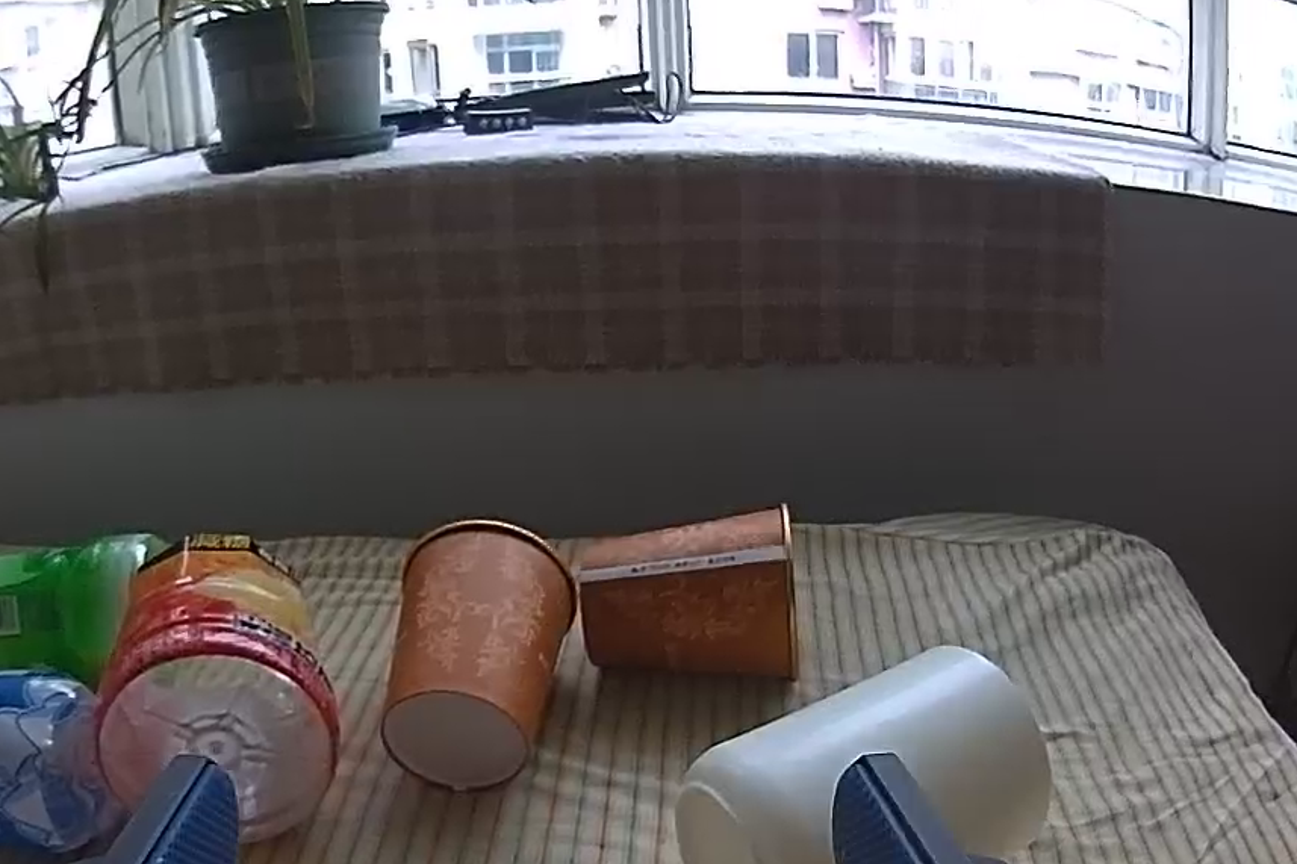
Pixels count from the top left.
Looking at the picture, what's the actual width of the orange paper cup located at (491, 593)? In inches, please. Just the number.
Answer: 2.2
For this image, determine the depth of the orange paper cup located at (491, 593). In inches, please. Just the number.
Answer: 13.3
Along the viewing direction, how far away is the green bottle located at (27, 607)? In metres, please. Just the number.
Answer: 0.367
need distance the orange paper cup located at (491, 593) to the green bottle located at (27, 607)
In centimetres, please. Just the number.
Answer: 21.0
